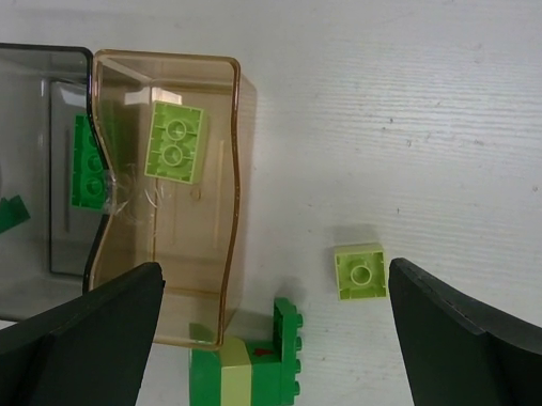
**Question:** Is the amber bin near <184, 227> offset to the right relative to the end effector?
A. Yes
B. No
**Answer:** B.

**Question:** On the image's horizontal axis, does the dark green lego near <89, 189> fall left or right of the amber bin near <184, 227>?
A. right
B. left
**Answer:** B.

